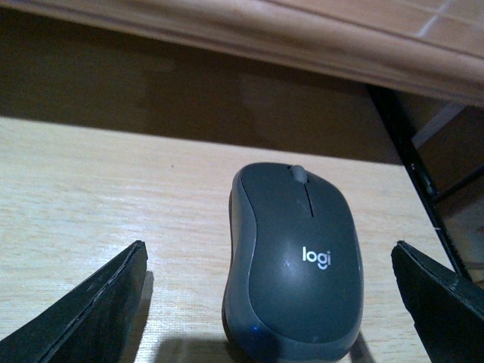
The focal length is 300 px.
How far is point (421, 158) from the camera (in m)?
0.226
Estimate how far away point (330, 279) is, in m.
0.111
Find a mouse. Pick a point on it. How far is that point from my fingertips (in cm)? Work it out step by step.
Where the fingertips would meet: pixel (265, 252), depth ~ 10.0 cm
Mouse: pixel (295, 265), depth ~ 11.0 cm
Ahead = object depth - fingertip depth = 11.0 - 10.0 = 1.0 cm
Right of the fingertips ~ 1.2 cm
Down from the fingertips ~ 0.7 cm
Straight-line distance = sqrt(ahead**2 + right**2 + down**2) = sqrt(1.0**2 + 1.2**2 + 0.7**2) = 1.7 cm
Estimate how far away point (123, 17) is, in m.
0.126
